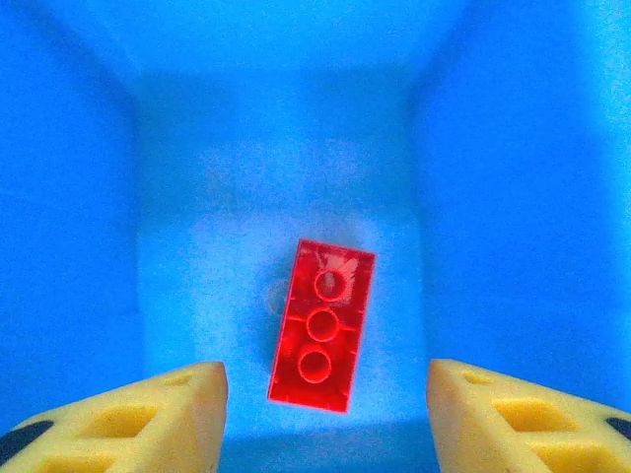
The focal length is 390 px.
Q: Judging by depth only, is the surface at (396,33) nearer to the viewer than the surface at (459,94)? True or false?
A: false
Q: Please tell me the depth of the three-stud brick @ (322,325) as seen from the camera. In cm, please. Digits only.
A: 15.2
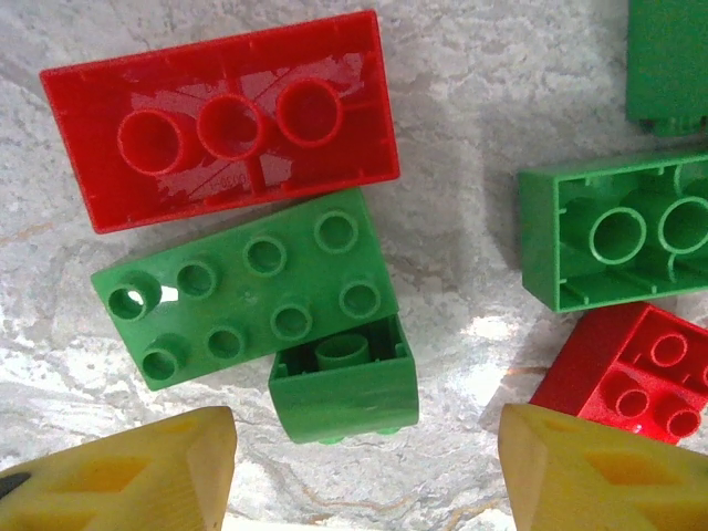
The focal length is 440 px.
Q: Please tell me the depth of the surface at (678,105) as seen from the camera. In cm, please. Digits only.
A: 9.3
